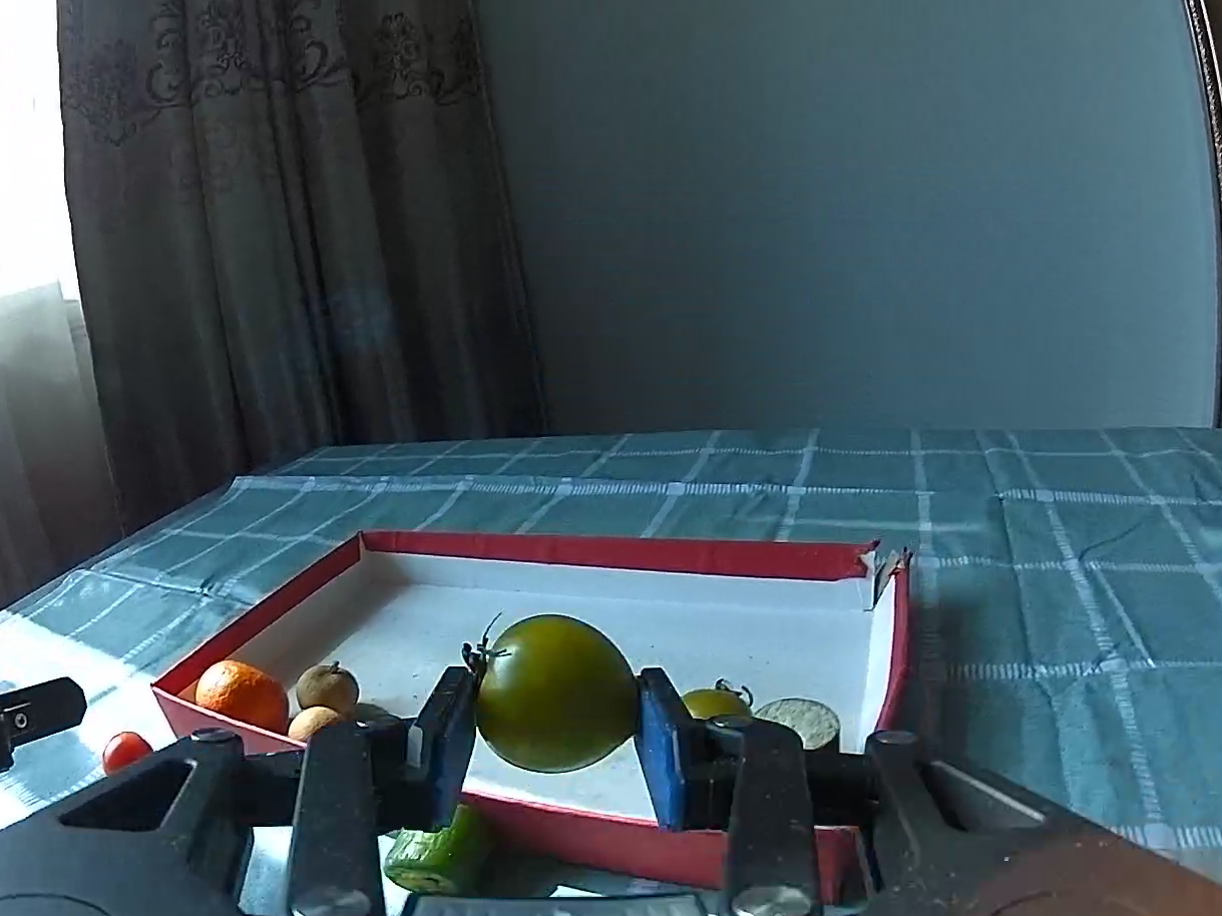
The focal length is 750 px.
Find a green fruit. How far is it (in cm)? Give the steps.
Position in the image: (558, 696)
Opposite edges: (539, 615), (570, 770)
Apparent size = sqrt((570 - 539)^2 + (770 - 615)^2) = 158 px
Actual size: about 2.8 cm
Depth = focal length * actual size / apparent size = 750 * 2.8 / 158 = 13.3 cm
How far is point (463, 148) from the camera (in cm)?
130.9
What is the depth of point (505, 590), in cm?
43.0
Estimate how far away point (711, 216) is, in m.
1.151
